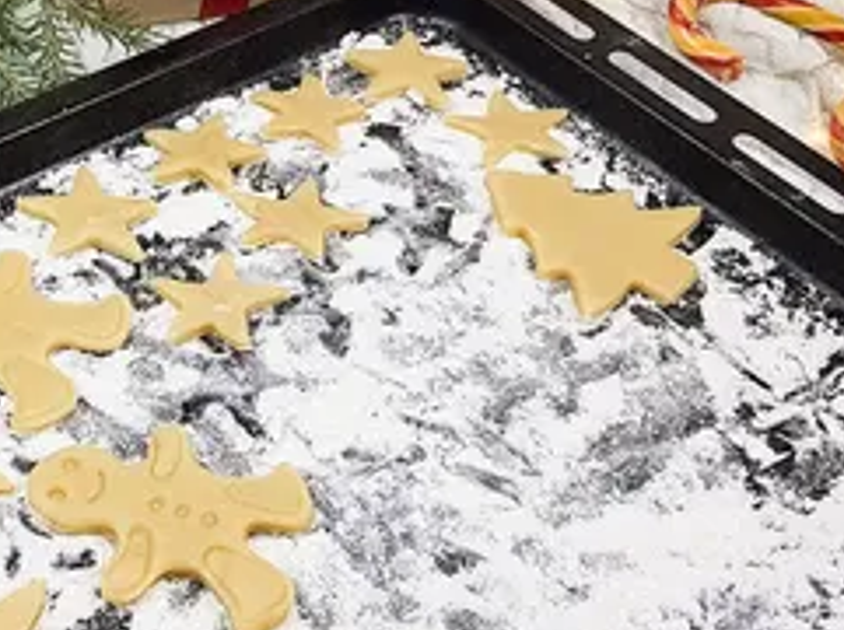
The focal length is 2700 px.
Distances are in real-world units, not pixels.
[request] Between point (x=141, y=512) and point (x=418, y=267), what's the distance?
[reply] 154 mm
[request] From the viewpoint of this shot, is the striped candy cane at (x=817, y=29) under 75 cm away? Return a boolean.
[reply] False
